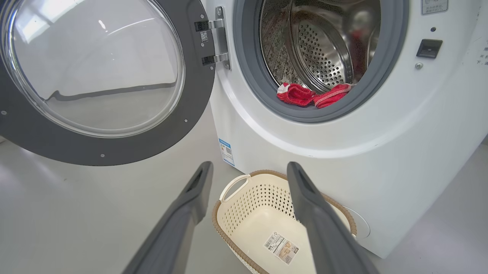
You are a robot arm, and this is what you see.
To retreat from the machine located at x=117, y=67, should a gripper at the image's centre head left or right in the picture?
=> right
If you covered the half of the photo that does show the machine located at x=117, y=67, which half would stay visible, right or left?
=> right
